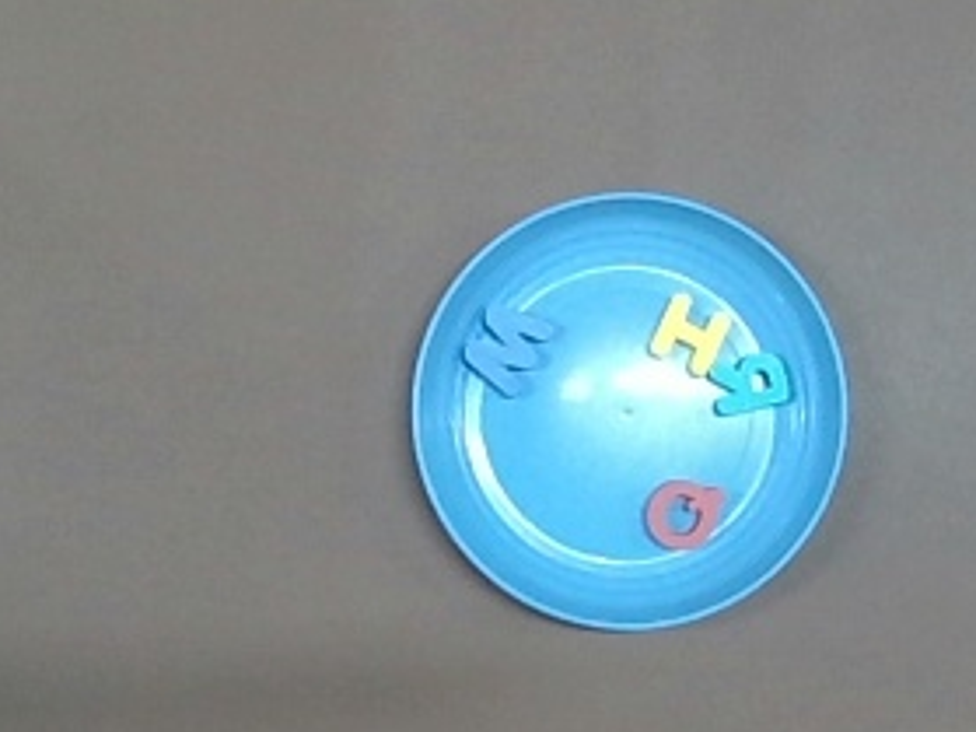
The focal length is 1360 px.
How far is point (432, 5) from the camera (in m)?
0.63
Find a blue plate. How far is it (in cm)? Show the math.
Position in the image: (631, 366)
Edges: (629, 194), (629, 628)
Size in the image = 628 − 194 = 434 px
Actual size ≈ 19.8 cm
Depth = focal length × actual size ÷ size in the image = 1360 × 19.8 ÷ 434 = 62.0 cm
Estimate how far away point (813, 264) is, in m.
0.64
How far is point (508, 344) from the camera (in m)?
0.63
